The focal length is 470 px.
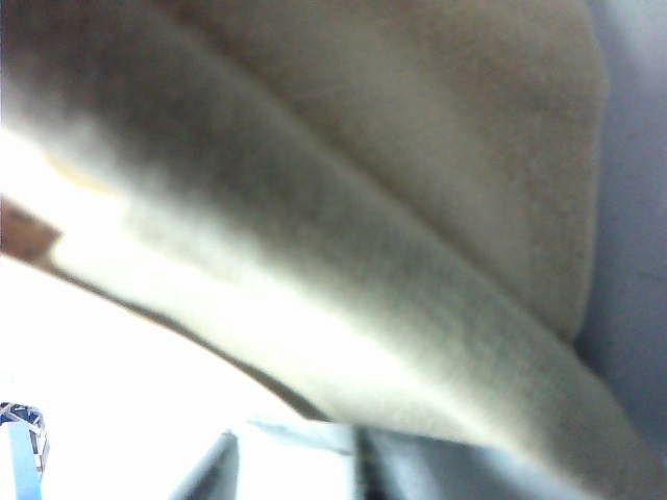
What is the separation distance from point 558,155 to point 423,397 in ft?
0.18

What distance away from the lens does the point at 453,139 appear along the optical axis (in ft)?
0.32

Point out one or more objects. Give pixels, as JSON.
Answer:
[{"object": "white page", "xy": [105, 396]}]

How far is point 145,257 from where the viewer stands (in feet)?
0.34

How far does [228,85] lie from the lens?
95 millimetres

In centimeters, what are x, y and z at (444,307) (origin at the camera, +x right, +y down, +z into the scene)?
(2.0, 1.1, 9.1)

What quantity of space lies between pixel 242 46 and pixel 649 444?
0.337ft

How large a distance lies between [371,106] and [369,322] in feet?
0.14

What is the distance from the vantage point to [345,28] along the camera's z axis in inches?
3.86

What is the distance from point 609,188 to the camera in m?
0.09

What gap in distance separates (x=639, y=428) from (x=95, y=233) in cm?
11.3

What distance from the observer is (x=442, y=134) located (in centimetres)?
9.6

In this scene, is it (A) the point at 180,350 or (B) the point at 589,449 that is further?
(A) the point at 180,350

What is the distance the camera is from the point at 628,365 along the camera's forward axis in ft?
0.27

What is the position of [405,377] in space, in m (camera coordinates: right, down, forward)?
(0.013, 0.026, 0.095)

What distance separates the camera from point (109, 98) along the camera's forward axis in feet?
0.30
